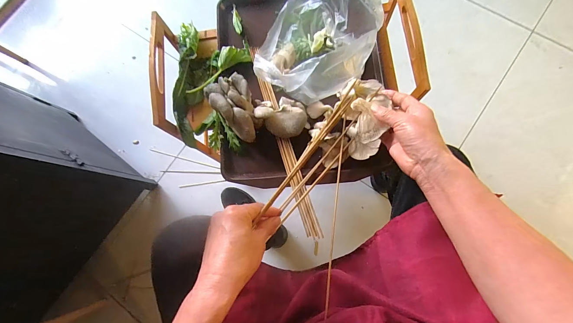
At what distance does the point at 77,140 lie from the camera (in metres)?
0.796

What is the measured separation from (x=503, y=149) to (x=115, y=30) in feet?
4.783

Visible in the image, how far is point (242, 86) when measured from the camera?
486mm

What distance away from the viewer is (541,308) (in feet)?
0.794

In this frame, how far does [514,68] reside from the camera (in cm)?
95.8

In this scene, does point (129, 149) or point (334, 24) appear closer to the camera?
point (334, 24)

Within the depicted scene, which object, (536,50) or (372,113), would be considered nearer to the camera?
(372,113)

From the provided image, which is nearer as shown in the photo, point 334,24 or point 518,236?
point 518,236

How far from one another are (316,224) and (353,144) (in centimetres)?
15.4

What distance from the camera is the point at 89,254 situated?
2.830ft

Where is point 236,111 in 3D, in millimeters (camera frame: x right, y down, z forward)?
(-87, -87, 470)

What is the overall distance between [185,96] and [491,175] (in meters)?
0.951

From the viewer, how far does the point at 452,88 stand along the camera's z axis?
982 millimetres

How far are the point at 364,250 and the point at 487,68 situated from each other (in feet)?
2.859

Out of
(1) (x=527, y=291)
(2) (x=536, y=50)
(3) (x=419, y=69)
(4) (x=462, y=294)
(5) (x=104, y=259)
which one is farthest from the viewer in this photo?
(2) (x=536, y=50)

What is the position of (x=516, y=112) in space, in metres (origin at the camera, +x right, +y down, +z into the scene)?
(0.796, -0.168, 0.937)

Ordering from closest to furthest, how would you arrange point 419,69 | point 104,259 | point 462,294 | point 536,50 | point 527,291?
point 527,291 → point 462,294 → point 419,69 → point 104,259 → point 536,50

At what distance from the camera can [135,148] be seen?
1.000 meters

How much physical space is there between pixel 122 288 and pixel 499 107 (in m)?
1.416

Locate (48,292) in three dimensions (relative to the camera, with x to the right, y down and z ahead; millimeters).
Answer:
(-663, 365, 756)

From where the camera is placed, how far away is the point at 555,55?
3.155 ft

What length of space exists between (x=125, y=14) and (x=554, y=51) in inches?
62.42

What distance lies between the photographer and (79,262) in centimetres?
84.1
